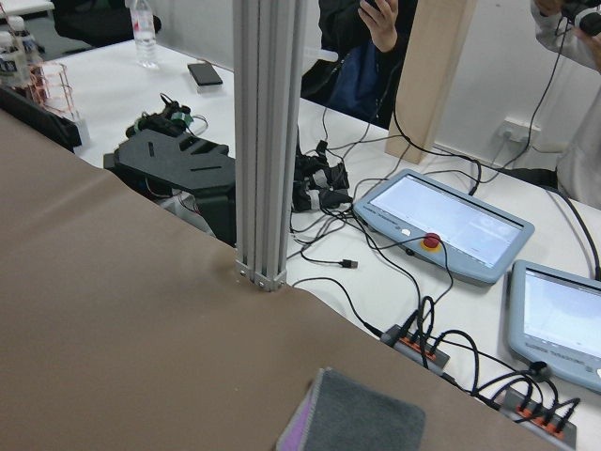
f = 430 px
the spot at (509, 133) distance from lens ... 215.3 centimeters.
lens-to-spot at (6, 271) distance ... 57.4 centimeters.
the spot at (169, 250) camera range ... 62.4 centimeters.
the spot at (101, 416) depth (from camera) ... 44.0 centimeters.
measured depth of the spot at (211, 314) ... 54.5 centimeters.
